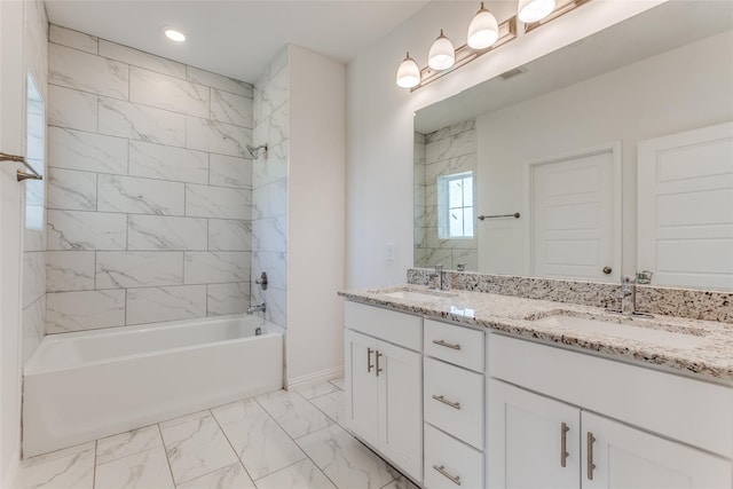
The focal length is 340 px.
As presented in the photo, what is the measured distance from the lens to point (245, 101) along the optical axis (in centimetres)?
324

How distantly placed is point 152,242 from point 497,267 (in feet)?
8.70

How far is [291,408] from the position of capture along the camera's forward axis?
7.54 feet

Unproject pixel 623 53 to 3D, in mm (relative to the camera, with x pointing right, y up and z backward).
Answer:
(1028, 765, -1349)

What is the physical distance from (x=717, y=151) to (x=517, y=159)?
28.7 inches

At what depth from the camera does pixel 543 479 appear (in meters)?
1.03

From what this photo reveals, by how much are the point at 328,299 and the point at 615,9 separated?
2417mm

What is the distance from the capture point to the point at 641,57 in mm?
1300

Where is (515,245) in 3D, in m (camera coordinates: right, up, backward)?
(0.77, -0.01, -1.73)

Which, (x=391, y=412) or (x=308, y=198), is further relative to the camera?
(x=308, y=198)

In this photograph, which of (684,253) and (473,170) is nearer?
(684,253)

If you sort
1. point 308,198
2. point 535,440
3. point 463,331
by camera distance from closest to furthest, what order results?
1. point 535,440
2. point 463,331
3. point 308,198

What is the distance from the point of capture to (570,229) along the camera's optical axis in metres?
1.50

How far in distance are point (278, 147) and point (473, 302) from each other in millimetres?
2038

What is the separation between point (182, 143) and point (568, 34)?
2.86 meters

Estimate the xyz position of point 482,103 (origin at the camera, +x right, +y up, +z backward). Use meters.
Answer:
(0.65, 0.78, -1.88)

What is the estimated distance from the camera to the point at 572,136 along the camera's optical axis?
150cm

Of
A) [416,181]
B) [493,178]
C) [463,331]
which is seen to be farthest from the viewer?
[416,181]

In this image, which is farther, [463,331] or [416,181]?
[416,181]

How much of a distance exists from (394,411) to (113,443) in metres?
1.61

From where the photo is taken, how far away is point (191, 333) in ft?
9.30

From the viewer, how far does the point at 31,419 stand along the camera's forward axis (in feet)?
5.80

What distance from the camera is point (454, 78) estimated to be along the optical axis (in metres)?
2.02
